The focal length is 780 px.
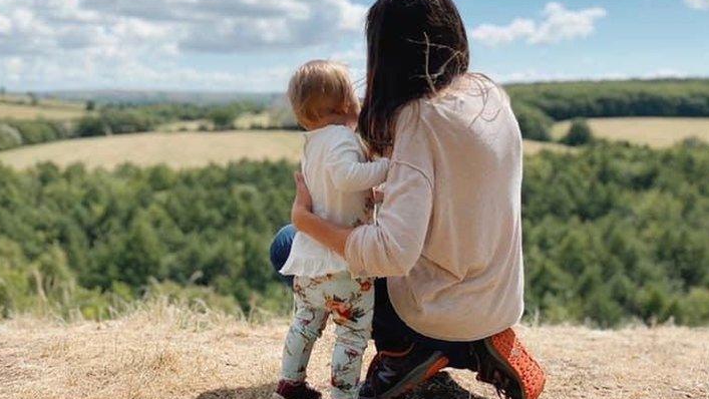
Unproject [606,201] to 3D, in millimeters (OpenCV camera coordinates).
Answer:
(19093, 113, 58784)

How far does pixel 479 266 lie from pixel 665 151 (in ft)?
215

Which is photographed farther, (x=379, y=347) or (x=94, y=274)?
(x=94, y=274)

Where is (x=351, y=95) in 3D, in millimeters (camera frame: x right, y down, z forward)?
(-11, -399, 3008)

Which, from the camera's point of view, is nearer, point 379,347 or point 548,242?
point 379,347

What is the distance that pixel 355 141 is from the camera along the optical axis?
9.68 ft

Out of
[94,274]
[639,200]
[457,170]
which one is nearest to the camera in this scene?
[457,170]

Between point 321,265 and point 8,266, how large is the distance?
39168 millimetres

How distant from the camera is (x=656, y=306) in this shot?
41233 millimetres

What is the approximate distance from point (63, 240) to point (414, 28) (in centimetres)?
5010

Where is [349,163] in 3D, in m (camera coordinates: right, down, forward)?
(-0.02, -0.13, 2.89)

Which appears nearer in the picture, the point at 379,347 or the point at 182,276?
the point at 379,347

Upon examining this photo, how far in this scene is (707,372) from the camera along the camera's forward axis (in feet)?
13.8

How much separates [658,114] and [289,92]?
78.6 m

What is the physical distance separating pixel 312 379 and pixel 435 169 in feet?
4.99

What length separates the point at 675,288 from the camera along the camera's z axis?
46423 mm

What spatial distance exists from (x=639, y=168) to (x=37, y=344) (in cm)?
6296

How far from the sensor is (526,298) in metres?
39.9

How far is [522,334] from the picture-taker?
5.25 m

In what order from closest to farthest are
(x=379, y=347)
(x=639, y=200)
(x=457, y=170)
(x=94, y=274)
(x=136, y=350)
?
(x=457, y=170) → (x=379, y=347) → (x=136, y=350) → (x=94, y=274) → (x=639, y=200)

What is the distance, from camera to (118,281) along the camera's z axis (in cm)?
4502

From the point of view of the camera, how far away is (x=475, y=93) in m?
2.95

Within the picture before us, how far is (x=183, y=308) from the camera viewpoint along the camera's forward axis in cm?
531
